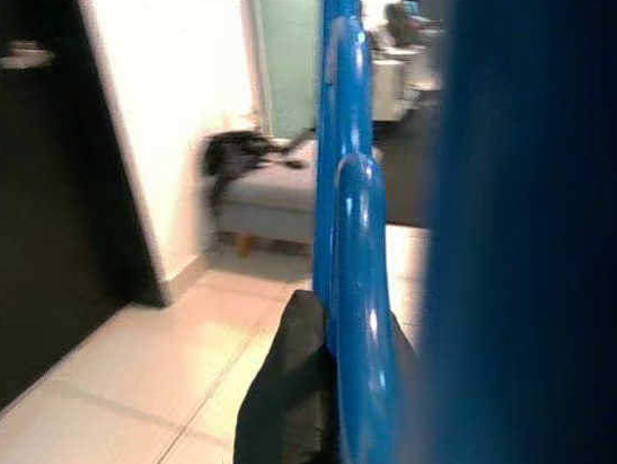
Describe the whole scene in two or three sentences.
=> Shiny blue rounded pieces fill the foreground, with a dark gripper-like part near the bottom. Behind them is a blurry indoor space with a light tiled floor, a white wall and a dark area on the left. A low, pale padded seat with something dark on it stands against the wall.
What's the distance to the point located at (345, 247) from the camera position?
=> About 8.1 cm.
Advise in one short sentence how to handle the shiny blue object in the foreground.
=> Grip it firmly but gently, since its smooth, rounded surface could slip.
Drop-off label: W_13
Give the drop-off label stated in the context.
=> W_13
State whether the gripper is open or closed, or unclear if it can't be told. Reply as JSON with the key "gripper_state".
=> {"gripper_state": "unclear"}
